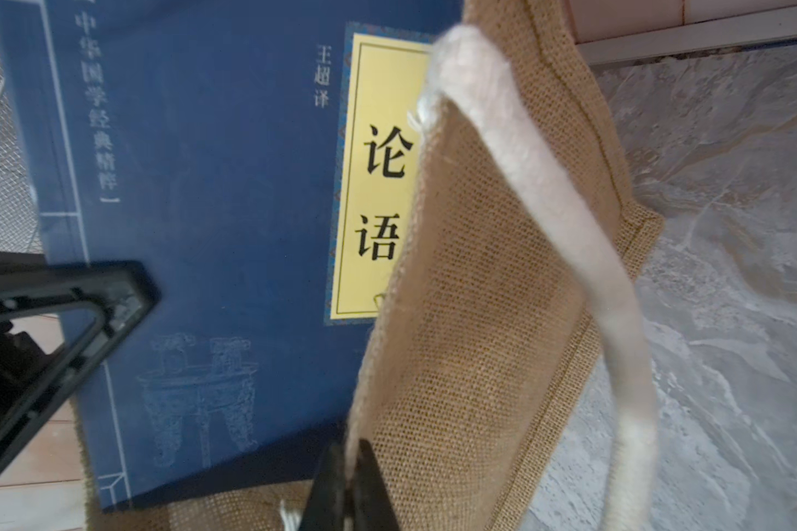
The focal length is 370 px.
The gripper, to aim squarely at the book at (213,72), must move in the image up.
The book at (213,72) is positioned to the gripper's left.
The along-axis distance from the fingertips to the yellow title label at (388,63) works out to 59 millimetres.
Only counting the approach direction, the book at (213,72) is forward of the fingertip plane by 44 millimetres.
Getting the TCP in line with the yellow title label at (388,63) takes 10 millimetres to the right and 86 millimetres up.
